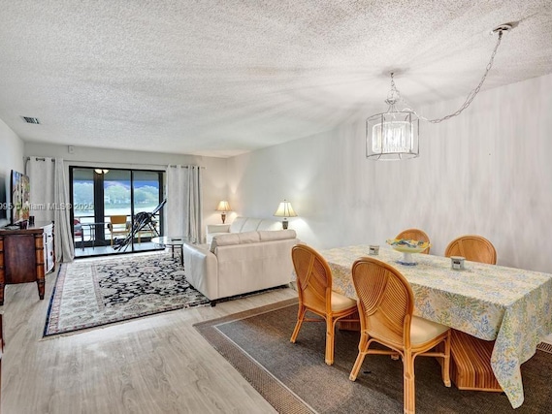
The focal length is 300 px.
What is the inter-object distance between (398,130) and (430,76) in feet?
2.10

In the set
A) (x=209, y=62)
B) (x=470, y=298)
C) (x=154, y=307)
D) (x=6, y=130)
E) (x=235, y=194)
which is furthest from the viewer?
(x=235, y=194)

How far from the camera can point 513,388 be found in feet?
5.16

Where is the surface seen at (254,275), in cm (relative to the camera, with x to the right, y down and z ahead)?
(-28, 90, 392)

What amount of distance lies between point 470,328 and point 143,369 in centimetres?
226

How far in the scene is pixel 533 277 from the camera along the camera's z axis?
81.1 inches

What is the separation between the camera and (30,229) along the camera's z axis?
3.71 metres

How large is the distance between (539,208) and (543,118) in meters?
0.82

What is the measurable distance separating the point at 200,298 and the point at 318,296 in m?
1.97

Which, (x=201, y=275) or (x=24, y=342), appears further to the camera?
(x=201, y=275)

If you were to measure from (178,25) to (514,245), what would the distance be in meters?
3.43

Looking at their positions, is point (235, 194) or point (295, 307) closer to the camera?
point (295, 307)

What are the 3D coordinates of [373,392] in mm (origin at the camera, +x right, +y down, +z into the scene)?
(647, 1235, 2003)

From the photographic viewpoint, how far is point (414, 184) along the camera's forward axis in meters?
3.73

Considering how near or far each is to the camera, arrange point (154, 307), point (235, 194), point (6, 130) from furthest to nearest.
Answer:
point (235, 194) > point (6, 130) > point (154, 307)

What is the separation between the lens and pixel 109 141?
563 cm

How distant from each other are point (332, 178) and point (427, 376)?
3201 millimetres

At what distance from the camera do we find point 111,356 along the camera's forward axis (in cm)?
249

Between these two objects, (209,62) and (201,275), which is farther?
(201,275)

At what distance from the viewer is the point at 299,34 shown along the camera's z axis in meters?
1.99

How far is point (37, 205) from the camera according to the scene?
5871 mm

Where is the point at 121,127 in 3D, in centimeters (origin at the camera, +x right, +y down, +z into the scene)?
(-234, -121, 457)

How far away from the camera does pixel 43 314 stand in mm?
3315
